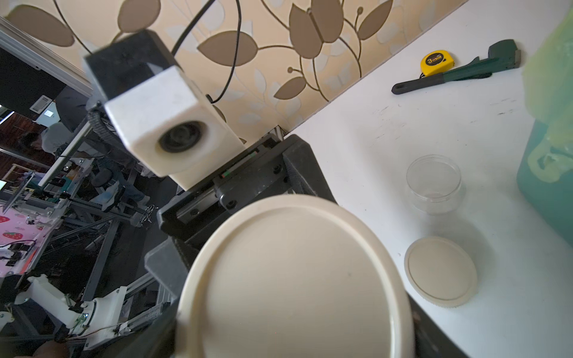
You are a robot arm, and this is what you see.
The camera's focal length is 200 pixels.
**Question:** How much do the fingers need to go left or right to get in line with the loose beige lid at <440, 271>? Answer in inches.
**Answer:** 7.6in to the right, approximately.

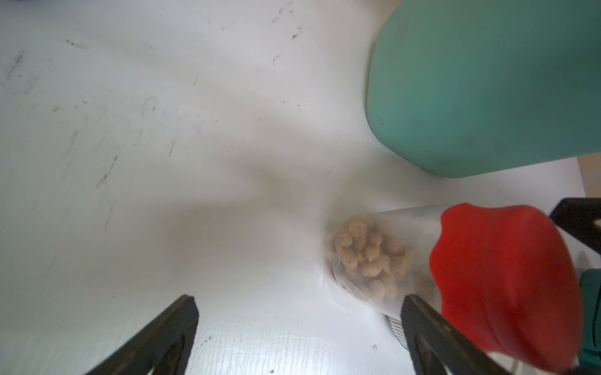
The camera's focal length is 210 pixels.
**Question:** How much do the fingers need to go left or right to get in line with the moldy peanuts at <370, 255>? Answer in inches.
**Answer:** 1.9in to the right, approximately.

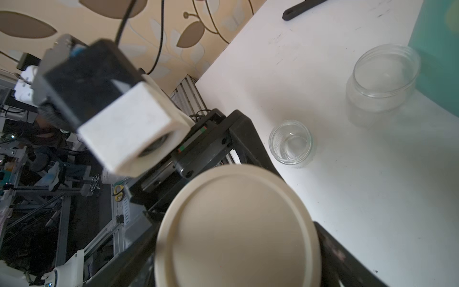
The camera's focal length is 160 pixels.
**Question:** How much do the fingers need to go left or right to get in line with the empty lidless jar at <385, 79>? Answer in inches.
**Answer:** 7.2in to the right, approximately.

